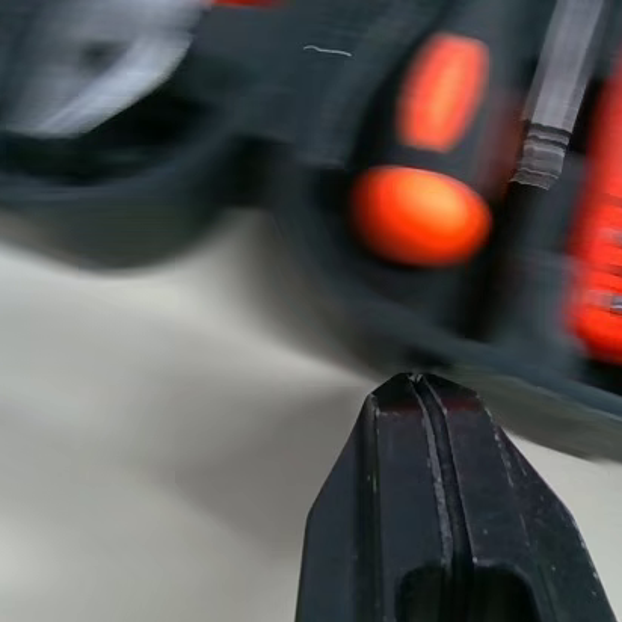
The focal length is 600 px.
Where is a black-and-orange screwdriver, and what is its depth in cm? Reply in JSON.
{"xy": [426, 195], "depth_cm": 10.3}
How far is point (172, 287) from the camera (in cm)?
11.3
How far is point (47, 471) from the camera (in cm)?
10.2
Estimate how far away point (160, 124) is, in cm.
11.1
